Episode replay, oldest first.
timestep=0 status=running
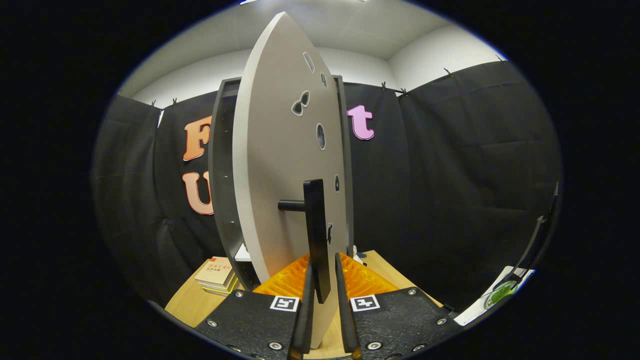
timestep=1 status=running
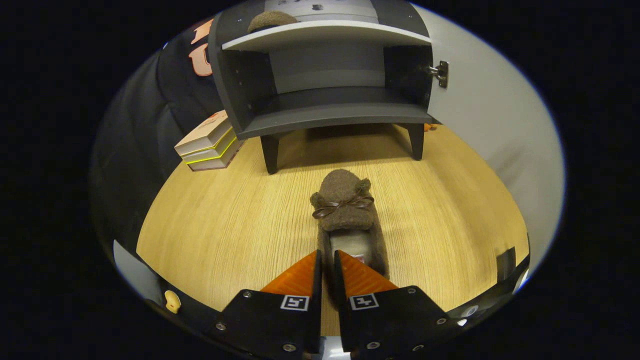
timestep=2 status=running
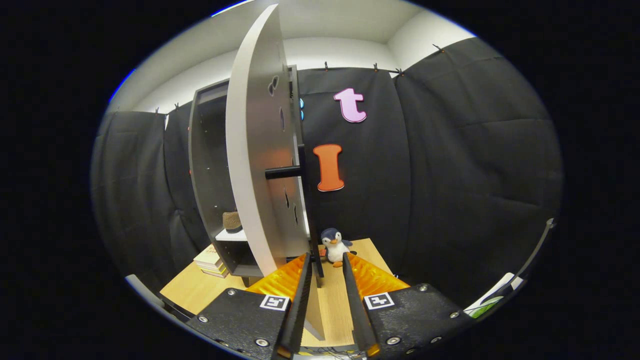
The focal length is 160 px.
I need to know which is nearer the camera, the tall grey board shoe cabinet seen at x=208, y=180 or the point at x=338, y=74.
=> tall grey board shoe cabinet seen at x=208, y=180
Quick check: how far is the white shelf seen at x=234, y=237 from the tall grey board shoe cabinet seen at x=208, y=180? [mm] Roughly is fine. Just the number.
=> 254
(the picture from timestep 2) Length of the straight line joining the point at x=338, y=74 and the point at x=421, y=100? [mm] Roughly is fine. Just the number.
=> 496
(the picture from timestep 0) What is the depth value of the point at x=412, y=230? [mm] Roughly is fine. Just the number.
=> 964
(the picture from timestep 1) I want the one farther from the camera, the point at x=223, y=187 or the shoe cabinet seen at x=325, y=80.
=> shoe cabinet seen at x=325, y=80
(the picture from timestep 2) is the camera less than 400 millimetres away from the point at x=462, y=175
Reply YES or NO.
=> NO
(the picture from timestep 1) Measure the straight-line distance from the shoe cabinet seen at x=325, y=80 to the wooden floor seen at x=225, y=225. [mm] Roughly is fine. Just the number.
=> 491
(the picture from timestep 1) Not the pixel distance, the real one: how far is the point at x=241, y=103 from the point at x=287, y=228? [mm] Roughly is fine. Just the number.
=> 252
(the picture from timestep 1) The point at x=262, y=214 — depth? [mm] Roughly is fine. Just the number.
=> 261
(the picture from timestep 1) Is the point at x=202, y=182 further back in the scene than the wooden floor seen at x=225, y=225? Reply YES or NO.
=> YES
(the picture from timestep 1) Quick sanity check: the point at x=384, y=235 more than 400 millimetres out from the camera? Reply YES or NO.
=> NO
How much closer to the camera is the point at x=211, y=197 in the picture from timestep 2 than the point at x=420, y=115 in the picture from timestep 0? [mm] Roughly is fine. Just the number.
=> 318
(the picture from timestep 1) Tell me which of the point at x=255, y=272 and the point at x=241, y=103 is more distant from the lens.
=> point at x=241, y=103
